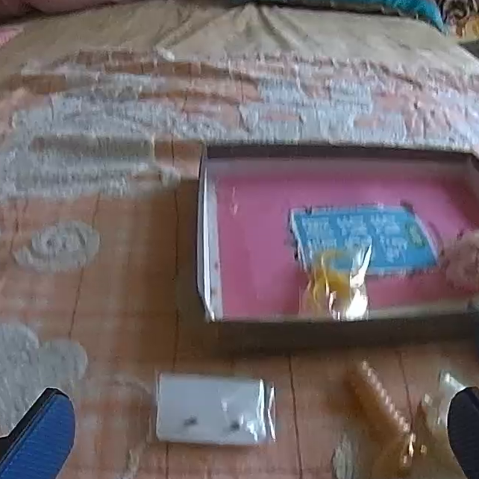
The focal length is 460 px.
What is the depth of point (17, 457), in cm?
7.9
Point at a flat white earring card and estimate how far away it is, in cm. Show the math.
Position in the image: (215, 409)
Edge pixels: (155, 408), (275, 413)
Size in the image = sqrt((275 - 155)**2 + (413 - 408)**2) = 120 px
Physical size ~ 7.3 cm
Depth = focal length * physical size / size in the image = 460 * 7.3 / 120 = 28.0 cm
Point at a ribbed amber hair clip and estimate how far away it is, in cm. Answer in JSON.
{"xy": [381, 416], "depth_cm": 26.3}
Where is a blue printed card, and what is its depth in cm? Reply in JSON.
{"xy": [359, 233], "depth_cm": 39.9}
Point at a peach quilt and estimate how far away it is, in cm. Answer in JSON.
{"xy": [124, 255], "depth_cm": 36.8}
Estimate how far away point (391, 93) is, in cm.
67.7
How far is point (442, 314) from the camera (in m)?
0.29
